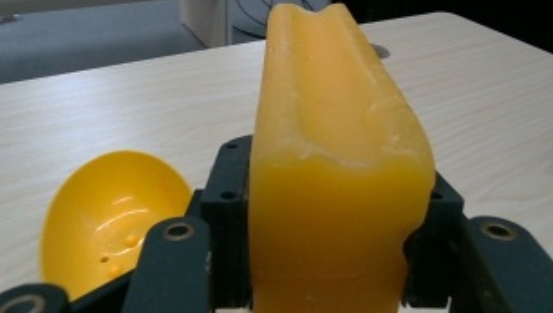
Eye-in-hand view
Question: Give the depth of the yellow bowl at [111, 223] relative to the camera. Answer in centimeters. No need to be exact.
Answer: ~23 centimeters

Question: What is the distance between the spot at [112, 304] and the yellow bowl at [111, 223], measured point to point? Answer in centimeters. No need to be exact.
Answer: ~18 centimeters

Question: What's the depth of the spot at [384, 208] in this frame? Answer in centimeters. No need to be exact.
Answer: ~7 centimeters

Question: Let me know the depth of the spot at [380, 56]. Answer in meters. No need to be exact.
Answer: ~0.51 meters

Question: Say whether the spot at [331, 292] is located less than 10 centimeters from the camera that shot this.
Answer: yes

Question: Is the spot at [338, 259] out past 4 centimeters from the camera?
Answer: yes

